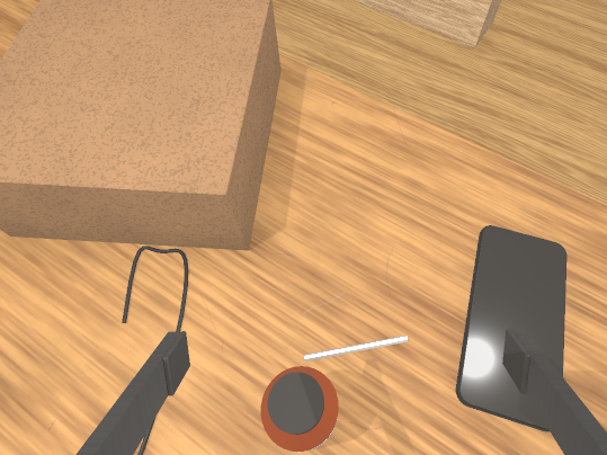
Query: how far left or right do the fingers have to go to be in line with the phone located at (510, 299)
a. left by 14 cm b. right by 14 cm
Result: b. right by 14 cm
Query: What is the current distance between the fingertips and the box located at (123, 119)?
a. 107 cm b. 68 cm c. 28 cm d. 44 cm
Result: c. 28 cm
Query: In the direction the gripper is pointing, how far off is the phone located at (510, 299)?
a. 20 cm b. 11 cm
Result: a. 20 cm
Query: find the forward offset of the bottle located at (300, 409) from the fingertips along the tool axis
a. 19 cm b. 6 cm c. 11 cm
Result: b. 6 cm
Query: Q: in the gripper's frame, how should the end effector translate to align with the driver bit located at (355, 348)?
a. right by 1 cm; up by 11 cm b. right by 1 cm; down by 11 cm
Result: b. right by 1 cm; down by 11 cm
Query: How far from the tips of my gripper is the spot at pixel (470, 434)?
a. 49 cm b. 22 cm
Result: b. 22 cm
